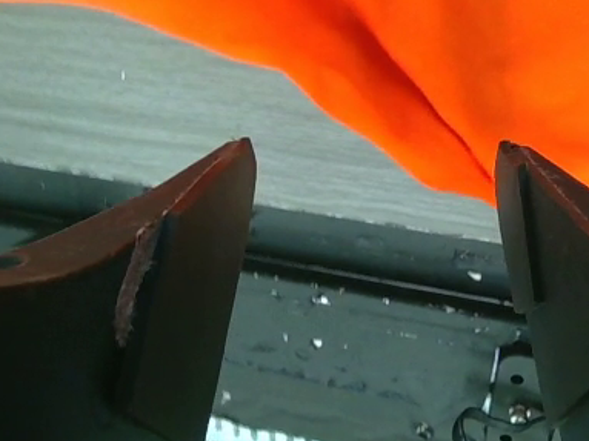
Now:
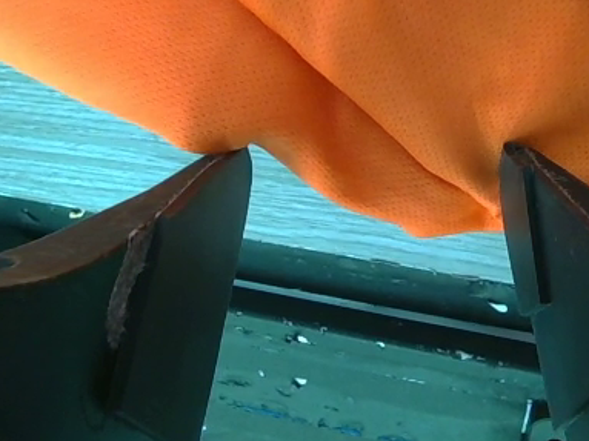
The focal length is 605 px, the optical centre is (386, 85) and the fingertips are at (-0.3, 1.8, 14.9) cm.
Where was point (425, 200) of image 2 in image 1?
[448, 159]
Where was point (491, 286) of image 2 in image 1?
[470, 258]
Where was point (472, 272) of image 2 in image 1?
[458, 233]
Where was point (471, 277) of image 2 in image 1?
[456, 237]
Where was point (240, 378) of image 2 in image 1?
[267, 344]
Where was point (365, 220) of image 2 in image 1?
[386, 188]
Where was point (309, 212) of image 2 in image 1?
[344, 185]
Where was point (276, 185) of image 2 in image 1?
[322, 163]
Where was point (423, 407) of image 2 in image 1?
[415, 362]
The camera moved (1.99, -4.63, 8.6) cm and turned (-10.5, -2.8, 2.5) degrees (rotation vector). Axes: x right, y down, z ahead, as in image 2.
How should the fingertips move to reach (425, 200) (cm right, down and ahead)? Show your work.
Match in image 1: (448, 159)
Lens distortion: small
With the camera's turn undone = (448, 159) rotated by (10.5, 2.8, -2.5) degrees = (478, 44)
Parallax in y = 44 − 200 = -156 px
Pixels from centre = 44 − 85 = -41 px
Depth = (focal length × move down − pixels from centre × move ahead) / parallax = (605 × (-4.63) − (-41) × 8.6) / (-156) = (-2801.15 − (-352.6)) / (-156) = -2448.55 / (-156) = 15.7 cm
Right of the camera = (x − centre x) × depth / focal length = (425 − 386) × 15.7 / 605 = 1.0 cm
Down from the camera = (y − centre y) × depth / focal length = (200 − 85) × 15.7 / 605 = 3.0 cm
From the fingertips = (right, down, depth) − fingertips = (1.0, 3.0, 15.7) − (-0.3, 1.8, 14.9) = (1.3, 1.2, 0.8) cm
If I closed now, would that point be between the fingertips? maybe
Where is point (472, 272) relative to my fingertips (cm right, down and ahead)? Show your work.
Match in image 1: (458, 233)
Lens distortion: small
With the camera's turn undone = (458, 233) rotated by (10.5, 2.8, -2.5) degrees = (490, 116)
Parallax in y = 116 − 272 = -156 px
Pixels from centre = 116 − 85 = 31 px
Depth = (focal length × move down − pixels from centre × move ahead) / parallax = (605 × (-4.63) − 31 × 8.6) / (-156) = (-2801.15 − 266.6) / (-156) = -3067.75 / (-156) = 19.7 cm
Right of the camera = (x − centre x) × depth / focal length = (472 − 386) × 19.7 / 605 = 2.8 cm
Down from the camera = (y − centre y) × depth / focal length = (272 − 85) × 19.7 / 605 = 6.1 cm
From the fingertips = (right, down, depth) − fingertips = (2.8, 6.1, 19.7) − (-0.3, 1.8, 14.9) = (3.1, 4.3, 4.8) cm
If I closed now, would that point be between the fingertips? no
